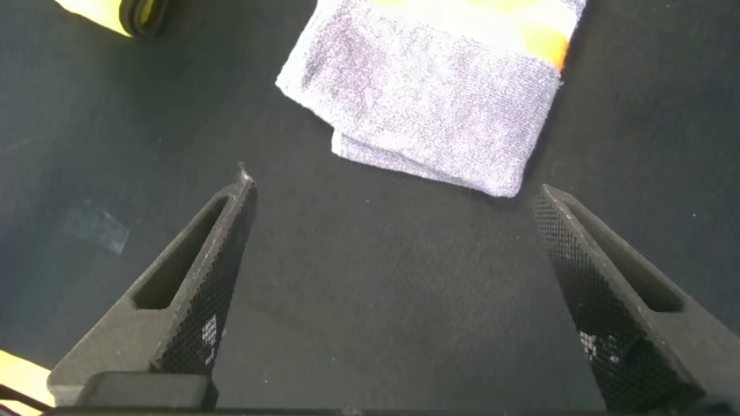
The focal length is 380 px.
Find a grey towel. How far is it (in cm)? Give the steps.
Location: (434, 87)
Edge pixels: (300, 38), (552, 101)
Span in pixels = √((552 − 300)² + (101 − 38)²) = 260 px
Physical span ≈ 16.7 cm
Distance = focal length × physical span / span in pixels = 380 × 16.7 / 260 = 24.4 cm
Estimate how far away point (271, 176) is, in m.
0.308
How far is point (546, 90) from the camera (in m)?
0.236
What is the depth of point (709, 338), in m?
0.072
